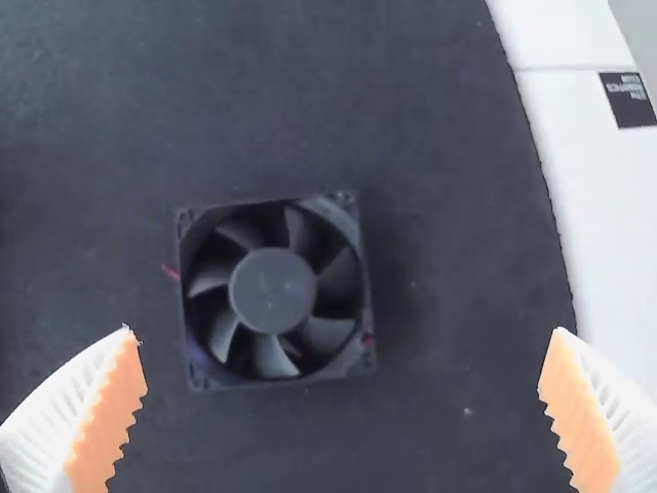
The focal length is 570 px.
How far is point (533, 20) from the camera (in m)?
0.37
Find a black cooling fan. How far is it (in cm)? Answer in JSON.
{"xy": [274, 290], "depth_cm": 27.6}
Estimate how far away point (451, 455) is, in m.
0.30
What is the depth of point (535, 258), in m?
0.32
